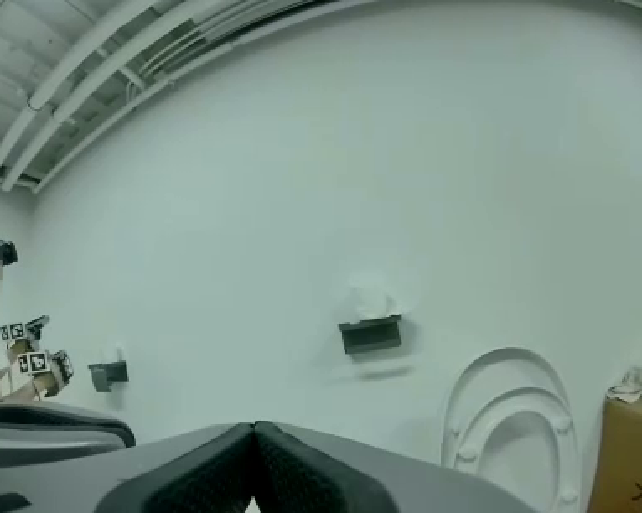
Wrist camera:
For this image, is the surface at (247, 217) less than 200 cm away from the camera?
yes
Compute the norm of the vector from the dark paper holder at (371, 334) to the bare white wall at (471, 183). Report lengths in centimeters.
58.1 cm
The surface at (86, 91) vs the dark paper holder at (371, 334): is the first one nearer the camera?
no
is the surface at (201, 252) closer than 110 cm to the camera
yes
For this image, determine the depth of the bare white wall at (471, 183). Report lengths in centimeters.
81.2 cm
